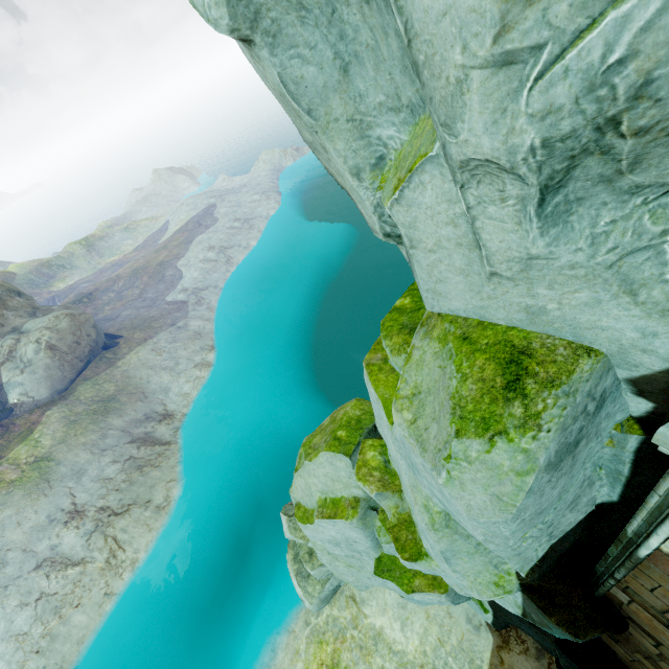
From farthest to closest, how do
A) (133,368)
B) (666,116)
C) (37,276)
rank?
(37,276) → (133,368) → (666,116)

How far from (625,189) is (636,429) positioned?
8.72 feet

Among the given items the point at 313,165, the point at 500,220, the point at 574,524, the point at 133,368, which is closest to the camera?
the point at 500,220

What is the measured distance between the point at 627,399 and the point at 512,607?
5.78 m

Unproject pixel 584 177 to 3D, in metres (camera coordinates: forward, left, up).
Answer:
(1.68, -1.26, 0.79)

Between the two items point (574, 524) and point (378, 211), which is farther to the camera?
point (574, 524)

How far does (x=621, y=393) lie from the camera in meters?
3.05

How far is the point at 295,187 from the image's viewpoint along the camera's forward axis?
61688mm

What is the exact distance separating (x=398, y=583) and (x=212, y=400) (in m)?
21.3

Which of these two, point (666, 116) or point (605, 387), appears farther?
point (605, 387)

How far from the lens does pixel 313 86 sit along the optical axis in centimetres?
247

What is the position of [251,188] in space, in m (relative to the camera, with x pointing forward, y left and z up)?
(55.19, 13.71, 24.06)

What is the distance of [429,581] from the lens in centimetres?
938

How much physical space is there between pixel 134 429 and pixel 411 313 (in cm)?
2636

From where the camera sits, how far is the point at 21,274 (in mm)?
50500

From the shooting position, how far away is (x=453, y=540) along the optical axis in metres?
4.97

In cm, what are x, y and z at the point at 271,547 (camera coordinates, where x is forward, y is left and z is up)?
(2033, 384, -1293)

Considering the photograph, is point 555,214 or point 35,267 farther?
point 35,267

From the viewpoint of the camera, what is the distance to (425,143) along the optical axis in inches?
87.8

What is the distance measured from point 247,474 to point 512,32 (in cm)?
2579

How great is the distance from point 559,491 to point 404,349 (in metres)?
2.26

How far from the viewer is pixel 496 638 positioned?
34.1ft

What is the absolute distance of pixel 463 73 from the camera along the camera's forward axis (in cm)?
139
